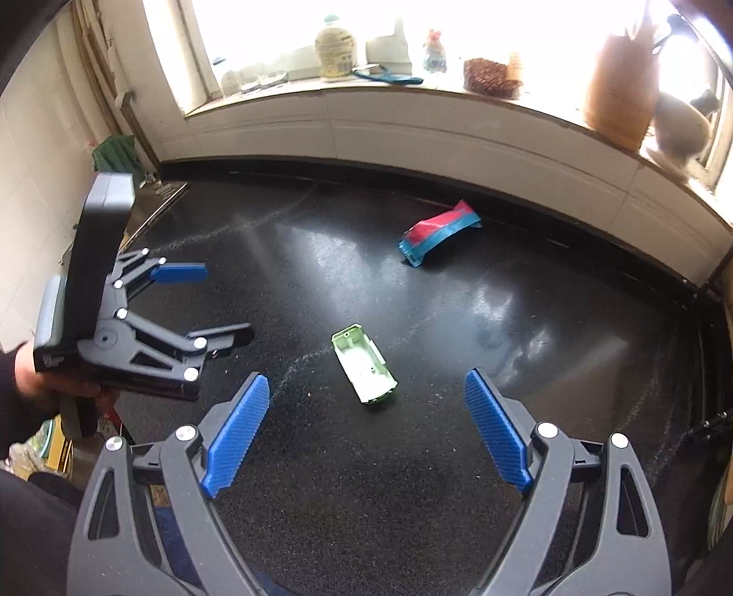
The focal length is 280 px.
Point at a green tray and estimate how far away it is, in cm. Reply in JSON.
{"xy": [365, 364], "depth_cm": 25.5}
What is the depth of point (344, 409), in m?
0.25
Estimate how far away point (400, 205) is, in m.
0.40
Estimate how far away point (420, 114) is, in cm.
30.8
